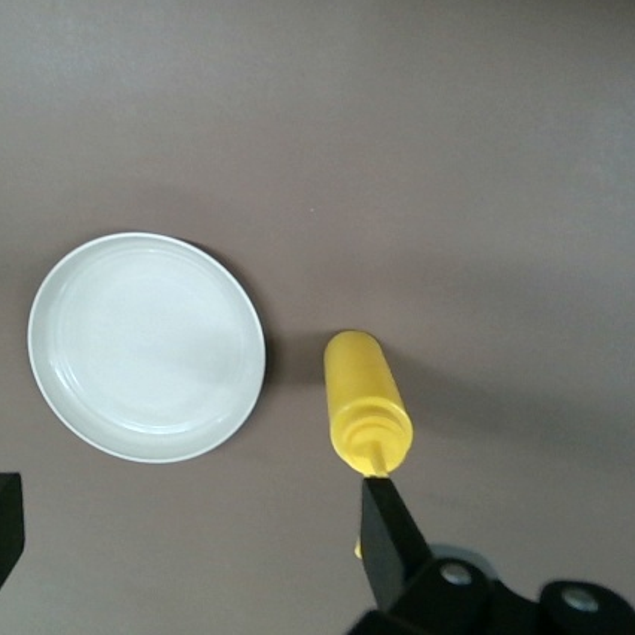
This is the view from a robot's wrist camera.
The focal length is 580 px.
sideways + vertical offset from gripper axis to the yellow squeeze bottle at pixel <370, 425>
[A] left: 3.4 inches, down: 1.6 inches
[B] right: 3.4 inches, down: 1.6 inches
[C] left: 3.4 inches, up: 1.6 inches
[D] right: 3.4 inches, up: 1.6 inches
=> [B]
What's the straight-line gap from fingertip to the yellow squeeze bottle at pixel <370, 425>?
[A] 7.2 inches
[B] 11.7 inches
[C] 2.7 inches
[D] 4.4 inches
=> [A]
